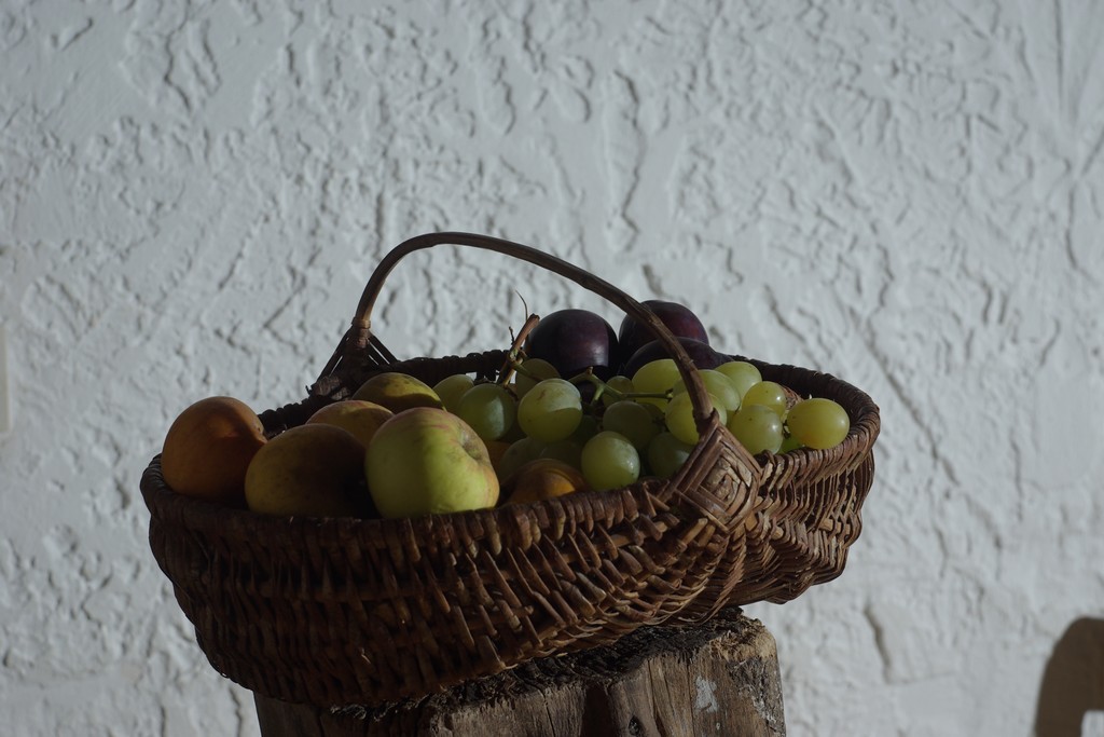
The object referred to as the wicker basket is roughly 305 millimetres long.
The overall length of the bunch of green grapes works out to 197 millimetres.
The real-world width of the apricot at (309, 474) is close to 53 millimetres.
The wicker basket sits 650 millimetres from the camera.
